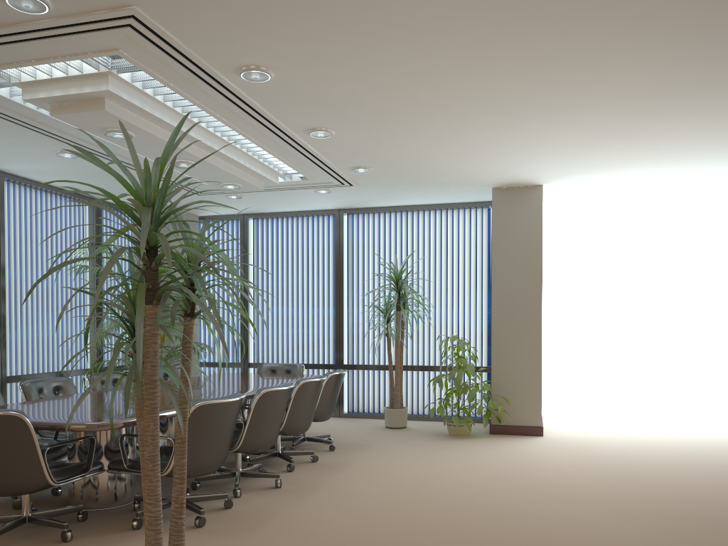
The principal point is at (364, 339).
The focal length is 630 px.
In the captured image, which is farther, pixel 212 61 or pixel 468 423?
pixel 468 423

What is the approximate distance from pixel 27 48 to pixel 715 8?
396 centimetres

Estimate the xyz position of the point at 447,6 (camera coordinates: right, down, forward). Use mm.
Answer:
(445, -1774, 3341)

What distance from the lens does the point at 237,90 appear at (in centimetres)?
449

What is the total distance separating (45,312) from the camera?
25.2 feet

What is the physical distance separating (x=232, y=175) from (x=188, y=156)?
0.75 m

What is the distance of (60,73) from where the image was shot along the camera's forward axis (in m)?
4.28

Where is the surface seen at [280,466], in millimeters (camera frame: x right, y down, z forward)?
(-796, 1211, 5975)

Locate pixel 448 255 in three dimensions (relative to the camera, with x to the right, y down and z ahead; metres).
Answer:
(1.19, -1.19, 8.84)

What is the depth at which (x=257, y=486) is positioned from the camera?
523 centimetres

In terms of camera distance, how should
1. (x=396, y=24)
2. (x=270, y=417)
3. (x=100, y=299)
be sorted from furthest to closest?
(x=270, y=417) → (x=396, y=24) → (x=100, y=299)

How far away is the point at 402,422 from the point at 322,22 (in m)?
5.52

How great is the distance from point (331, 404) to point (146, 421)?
464 cm

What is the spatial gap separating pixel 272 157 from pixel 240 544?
13.1 ft

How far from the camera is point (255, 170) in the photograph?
6.48 m

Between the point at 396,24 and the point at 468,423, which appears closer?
the point at 396,24

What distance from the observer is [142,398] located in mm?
2252

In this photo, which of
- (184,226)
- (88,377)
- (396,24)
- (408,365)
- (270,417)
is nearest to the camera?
(184,226)

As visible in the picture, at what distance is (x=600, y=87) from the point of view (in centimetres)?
446

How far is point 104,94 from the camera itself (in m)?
4.34

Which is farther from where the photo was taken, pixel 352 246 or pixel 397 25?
pixel 352 246

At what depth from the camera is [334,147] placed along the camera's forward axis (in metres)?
5.97

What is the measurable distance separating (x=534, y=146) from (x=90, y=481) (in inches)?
190
